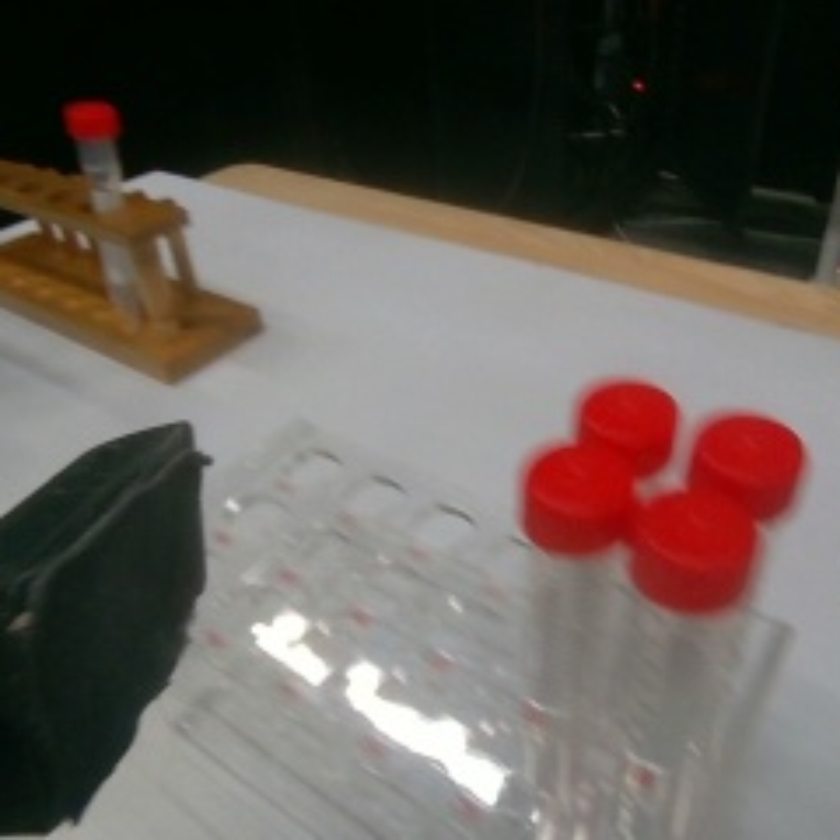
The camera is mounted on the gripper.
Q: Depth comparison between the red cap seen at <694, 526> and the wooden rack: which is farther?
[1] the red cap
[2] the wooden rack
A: [2]
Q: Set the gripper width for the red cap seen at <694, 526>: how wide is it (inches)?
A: 0.7 in
